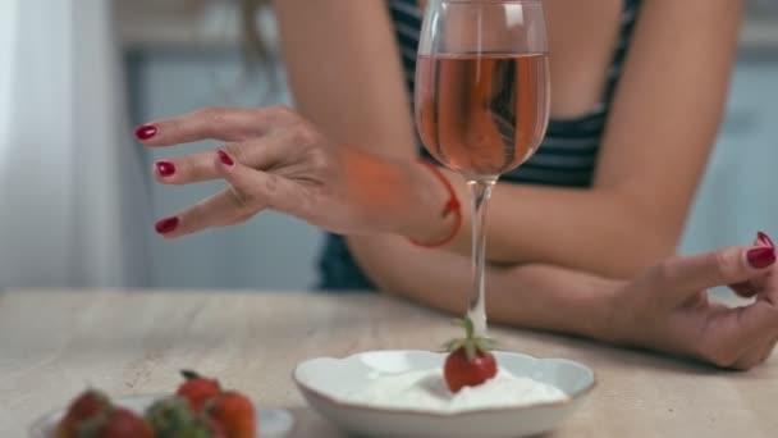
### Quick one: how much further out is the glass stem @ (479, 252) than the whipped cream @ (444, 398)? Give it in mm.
About 144 mm

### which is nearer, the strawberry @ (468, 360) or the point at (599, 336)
The strawberry @ (468, 360)

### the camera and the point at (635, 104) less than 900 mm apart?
No

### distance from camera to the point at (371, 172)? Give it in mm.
About 1190 mm

